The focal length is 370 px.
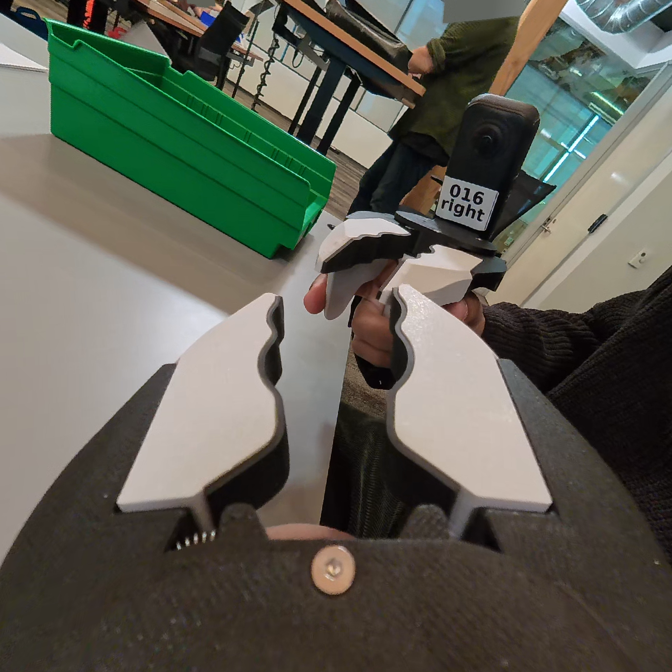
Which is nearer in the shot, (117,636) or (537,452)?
(117,636)

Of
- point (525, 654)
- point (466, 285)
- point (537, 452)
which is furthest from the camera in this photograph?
point (466, 285)

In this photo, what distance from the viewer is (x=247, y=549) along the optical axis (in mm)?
54

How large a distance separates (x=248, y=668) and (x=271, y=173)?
383 mm

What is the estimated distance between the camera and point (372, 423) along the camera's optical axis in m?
0.40

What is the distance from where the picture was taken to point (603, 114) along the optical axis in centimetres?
445.9

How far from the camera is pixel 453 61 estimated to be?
1539mm

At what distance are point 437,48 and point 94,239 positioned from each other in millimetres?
1776

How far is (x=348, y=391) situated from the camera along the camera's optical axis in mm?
1479

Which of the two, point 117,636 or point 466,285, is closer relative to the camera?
point 117,636

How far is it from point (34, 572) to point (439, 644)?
57 millimetres

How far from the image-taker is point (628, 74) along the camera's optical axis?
347.7 centimetres

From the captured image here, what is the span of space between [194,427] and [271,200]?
347mm

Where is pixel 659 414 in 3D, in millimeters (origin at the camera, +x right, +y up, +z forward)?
(201, -48, 227)

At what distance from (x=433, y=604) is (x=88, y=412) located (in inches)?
7.82

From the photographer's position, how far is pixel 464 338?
0.10 meters

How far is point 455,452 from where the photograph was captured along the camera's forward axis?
2.78 inches

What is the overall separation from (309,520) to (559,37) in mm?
5953

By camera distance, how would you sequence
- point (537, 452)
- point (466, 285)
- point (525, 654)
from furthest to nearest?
point (466, 285), point (537, 452), point (525, 654)

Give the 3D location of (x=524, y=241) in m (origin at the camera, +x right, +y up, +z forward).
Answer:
(1.951, 1.000, 3.724)

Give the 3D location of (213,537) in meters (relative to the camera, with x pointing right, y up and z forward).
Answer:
(-0.022, -0.036, 0.068)

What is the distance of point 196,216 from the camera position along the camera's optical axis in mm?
409
